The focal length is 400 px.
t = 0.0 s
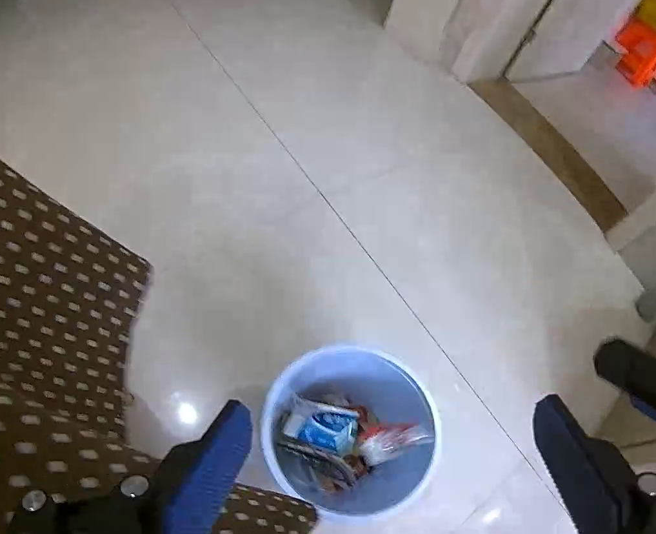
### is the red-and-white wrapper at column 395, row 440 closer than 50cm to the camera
No.

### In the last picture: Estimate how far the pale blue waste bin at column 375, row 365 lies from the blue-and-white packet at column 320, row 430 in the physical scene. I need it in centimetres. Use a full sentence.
The estimated distance from the pale blue waste bin at column 375, row 365 to the blue-and-white packet at column 320, row 430 is 17.2cm.

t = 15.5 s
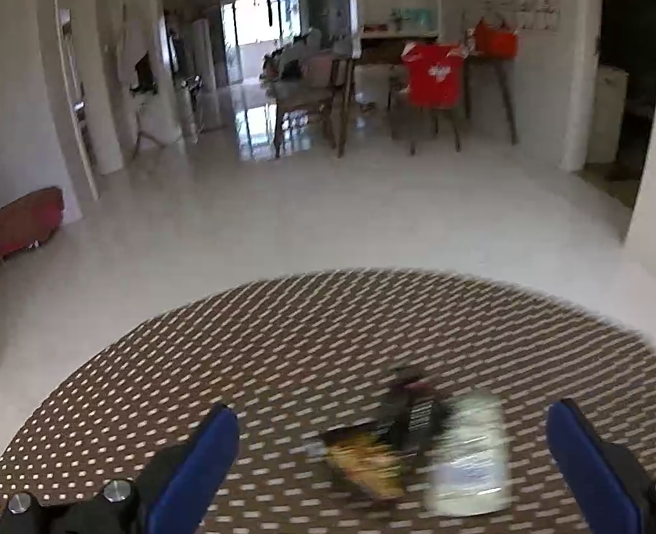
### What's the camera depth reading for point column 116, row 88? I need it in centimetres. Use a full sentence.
The distance between the camera and point column 116, row 88 comes out to 369.8cm.

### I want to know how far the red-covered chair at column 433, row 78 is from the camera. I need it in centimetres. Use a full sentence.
Along the camera's viewing axis, the red-covered chair at column 433, row 78 is 269.5cm out.

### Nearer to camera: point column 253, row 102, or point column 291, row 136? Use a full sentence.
Of point column 253, row 102 and point column 291, row 136, nearest the camera position is point column 291, row 136.

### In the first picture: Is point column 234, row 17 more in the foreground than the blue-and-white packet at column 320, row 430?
No.

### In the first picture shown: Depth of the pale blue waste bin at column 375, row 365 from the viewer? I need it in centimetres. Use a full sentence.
The distance from the camera to the pale blue waste bin at column 375, row 365 is 70.0cm.

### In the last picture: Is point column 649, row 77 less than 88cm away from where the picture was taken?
No.

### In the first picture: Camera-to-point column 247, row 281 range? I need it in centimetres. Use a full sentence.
Measured from the camera, point column 247, row 281 is 94.3cm away.

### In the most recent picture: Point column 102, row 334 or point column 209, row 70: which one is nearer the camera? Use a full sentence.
Comparing point column 102, row 334 and point column 209, row 70, the smaller distance from the camera belongs to point column 102, row 334.

